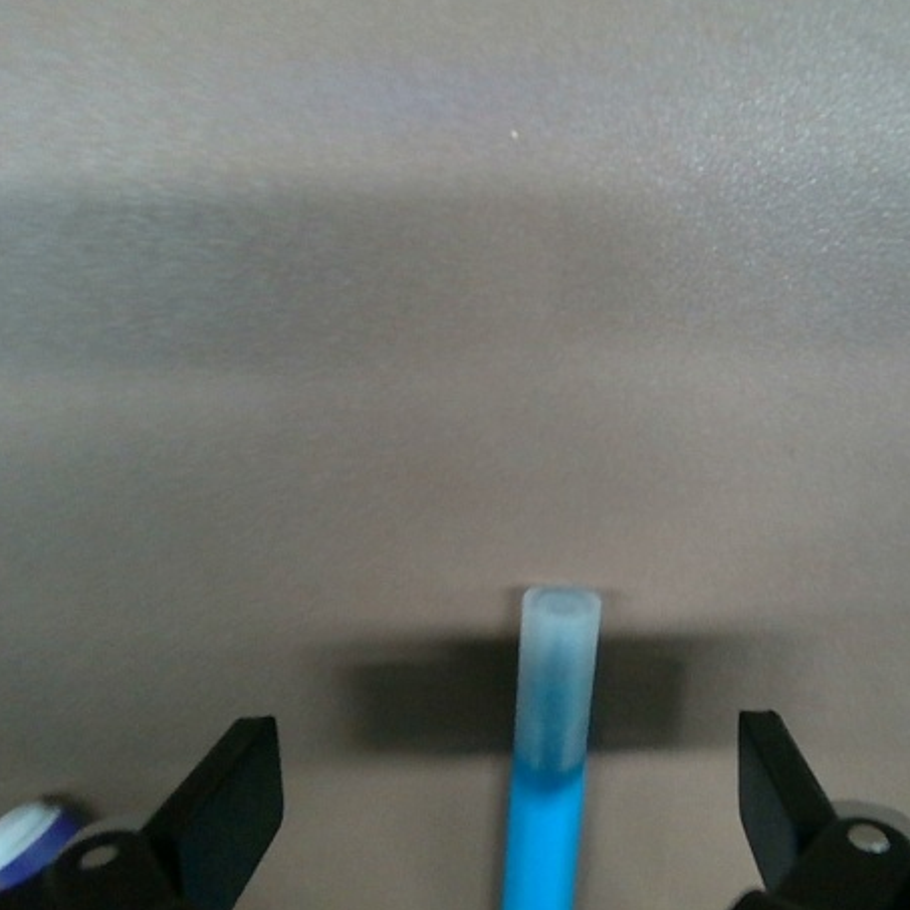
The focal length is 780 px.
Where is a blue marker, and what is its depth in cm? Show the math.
Location: (559, 615)
Opposite edges: (515, 753), (585, 758)
Size in the image = sqrt((585 - 515)**2 + (758 - 753)**2) = 70 px
True size ~ 1.4 cm
Depth = focal length * true size / size in the image = 780 * 1.4 / 70 = 15.6 cm
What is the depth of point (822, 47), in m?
0.132
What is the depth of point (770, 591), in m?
0.159
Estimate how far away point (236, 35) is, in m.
0.130
